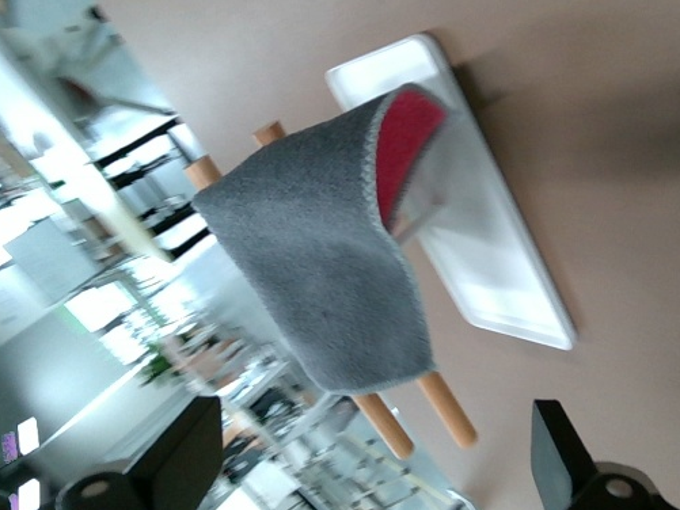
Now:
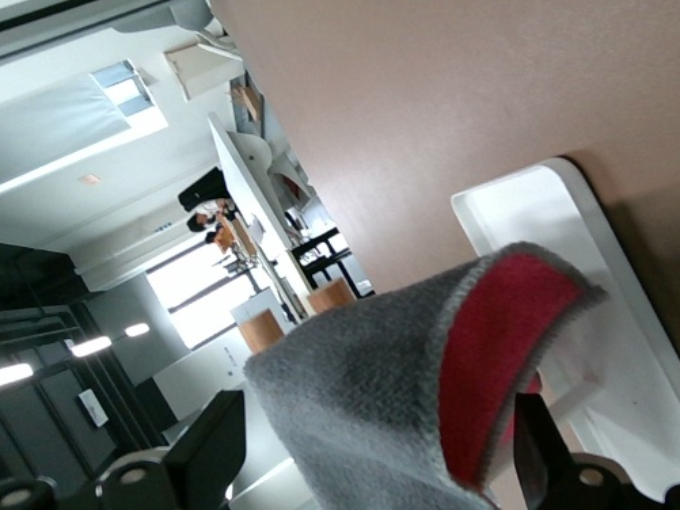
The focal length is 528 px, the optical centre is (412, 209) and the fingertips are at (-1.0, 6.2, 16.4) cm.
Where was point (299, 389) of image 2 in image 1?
[261, 196]
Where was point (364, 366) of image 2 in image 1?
[319, 165]
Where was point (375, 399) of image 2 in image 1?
[329, 184]
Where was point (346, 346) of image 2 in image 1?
[303, 155]
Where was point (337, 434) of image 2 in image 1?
[292, 223]
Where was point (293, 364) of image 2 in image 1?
[255, 178]
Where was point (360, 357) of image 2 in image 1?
[315, 160]
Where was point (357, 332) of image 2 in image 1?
[310, 146]
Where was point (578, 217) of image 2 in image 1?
[434, 76]
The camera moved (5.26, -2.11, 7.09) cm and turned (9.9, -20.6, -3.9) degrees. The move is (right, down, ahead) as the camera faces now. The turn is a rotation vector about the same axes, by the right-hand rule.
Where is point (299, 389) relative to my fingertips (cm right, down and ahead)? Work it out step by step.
Same point in image 1: (261, 196)
Lens distortion: small
Without the rotation = (261, 196) rotated by (-9.9, 20.6, 3.9) degrees = (453, 284)
Shift in x = 453 - 299 = 154 px
Pixels from centre = 453 - 412 = 41 px
Depth = (focal length × move right - pixels from centre × move ahead) / shift = (528 × 5.26 - 41 × 7.09) / 154 = (2777.28 - 290.69) / 154 = 2486.59 / 154 = 16.1 cm
Right of the camera = (x - centre x) × depth / focal length = (299 - 412) × 16.1 / 528 = -3.4 cm
Down from the camera = (y - centre y) × depth / focal length = (389 - 209) × 16.1 / 528 = 5.5 cm
From the fingertips = (right, down, depth) - fingertips = (-3.4, 5.5, 16.1) - (-1.0, 6.2, 16.4) = (-2.4, -0.7, -0.3) cm
If I closed now, would that point be between the fingertips? maybe
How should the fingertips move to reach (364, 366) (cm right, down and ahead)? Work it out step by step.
Same point in image 1: (319, 165)
Lens distortion: small
Without the rotation = (319, 165) rotated by (-9.9, 20.6, 3.9) degrees = (511, 258)
Shift in x = 511 - 364 = 147 px
Pixels from centre = 511 - 412 = 99 px
Depth = (focal length × move right - pixels from centre × move ahead) / shift = (528 × 5.26 - 99 × 7.09) / 147 = (2777.28 - 701.91) / 147 = 2075.37 / 147 = 14.1 cm
Right of the camera = (x - centre x) × depth / focal length = (364 - 412) × 14.1 / 528 = -1.3 cm
Down from the camera = (y - centre y) × depth / focal length = (366 - 209) × 14.1 / 528 = 4.2 cm
From the fingertips = (right, down, depth) - fingertips = (-1.3, 4.2, 14.1) - (-1.0, 6.2, 16.4) = (-0.3, -2.0, -2.3) cm
If I closed now, would that point be between the fingertips? no
